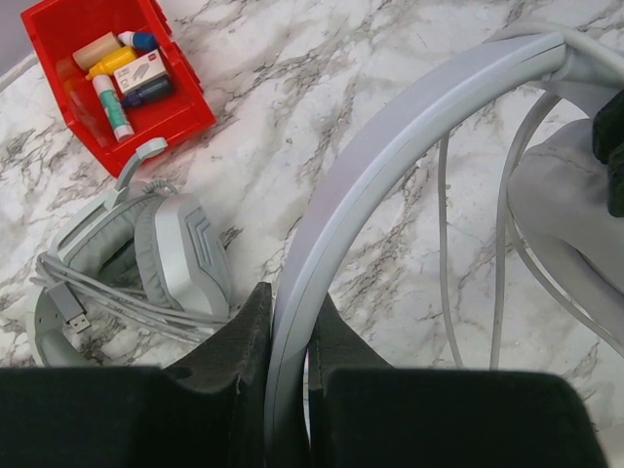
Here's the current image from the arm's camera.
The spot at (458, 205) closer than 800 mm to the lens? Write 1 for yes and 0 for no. 1
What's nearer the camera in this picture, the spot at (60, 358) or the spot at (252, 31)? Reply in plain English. The spot at (60, 358) is nearer.
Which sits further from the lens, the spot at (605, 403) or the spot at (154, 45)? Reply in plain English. The spot at (154, 45), by depth.
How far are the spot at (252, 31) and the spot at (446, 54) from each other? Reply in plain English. It comes to 214 mm.
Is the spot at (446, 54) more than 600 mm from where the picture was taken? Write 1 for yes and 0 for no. 0
